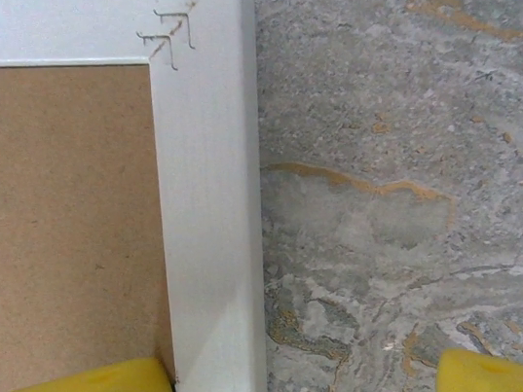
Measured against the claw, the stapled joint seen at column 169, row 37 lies left.
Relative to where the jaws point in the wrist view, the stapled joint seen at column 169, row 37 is 74 millimetres up.
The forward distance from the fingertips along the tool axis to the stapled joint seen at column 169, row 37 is 24 millimetres.
